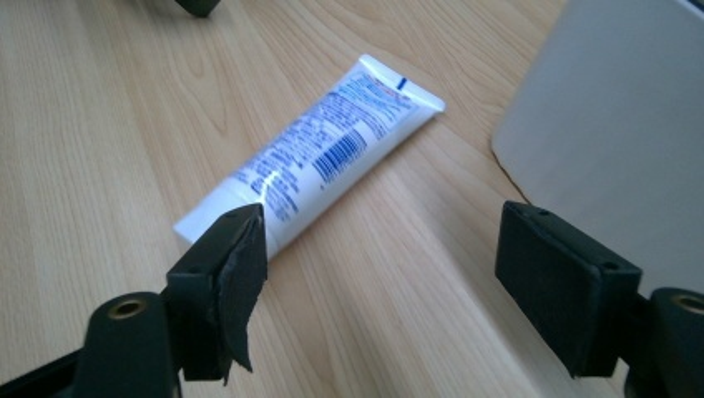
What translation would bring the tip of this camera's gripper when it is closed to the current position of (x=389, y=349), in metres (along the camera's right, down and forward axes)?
(0.008, 0.058, 0.047)

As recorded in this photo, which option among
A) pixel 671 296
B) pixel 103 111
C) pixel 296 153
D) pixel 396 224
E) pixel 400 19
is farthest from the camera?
pixel 400 19

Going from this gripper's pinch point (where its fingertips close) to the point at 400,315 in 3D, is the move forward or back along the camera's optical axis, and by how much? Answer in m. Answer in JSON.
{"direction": "forward", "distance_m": 0.054}

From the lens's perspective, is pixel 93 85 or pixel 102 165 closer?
pixel 102 165

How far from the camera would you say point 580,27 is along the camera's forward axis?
0.427ft

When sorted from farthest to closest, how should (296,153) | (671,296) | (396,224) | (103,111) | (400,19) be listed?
1. (400,19)
2. (103,111)
3. (396,224)
4. (296,153)
5. (671,296)

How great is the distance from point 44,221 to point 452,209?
0.209m

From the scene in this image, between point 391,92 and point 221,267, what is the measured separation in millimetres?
167

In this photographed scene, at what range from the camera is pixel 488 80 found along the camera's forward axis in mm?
238

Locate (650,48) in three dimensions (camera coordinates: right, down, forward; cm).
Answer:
(9.3, -4.7, 11.2)

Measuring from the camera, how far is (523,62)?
0.247 m

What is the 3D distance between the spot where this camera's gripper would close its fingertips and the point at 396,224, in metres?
0.076

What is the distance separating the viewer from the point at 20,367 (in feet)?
0.492

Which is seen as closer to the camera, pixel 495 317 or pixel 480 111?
pixel 495 317

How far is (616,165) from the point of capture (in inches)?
5.45

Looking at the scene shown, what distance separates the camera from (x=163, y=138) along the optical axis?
0.206m

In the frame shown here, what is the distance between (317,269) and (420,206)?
0.209 ft

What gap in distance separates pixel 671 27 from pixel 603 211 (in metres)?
0.075

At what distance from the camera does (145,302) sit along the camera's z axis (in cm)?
6.6

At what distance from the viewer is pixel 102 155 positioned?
19.9 cm

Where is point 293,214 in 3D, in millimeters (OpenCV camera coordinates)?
(-25, 6, 155)

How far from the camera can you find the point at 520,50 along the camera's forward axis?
0.252 meters

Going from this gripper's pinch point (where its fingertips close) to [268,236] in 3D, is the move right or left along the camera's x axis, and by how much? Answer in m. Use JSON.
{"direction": "left", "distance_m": 0.043}

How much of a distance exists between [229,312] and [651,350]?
77 millimetres

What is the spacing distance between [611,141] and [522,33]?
16.1 cm

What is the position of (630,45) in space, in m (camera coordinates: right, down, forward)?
(0.091, -0.050, 0.117)

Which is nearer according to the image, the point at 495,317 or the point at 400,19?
the point at 495,317
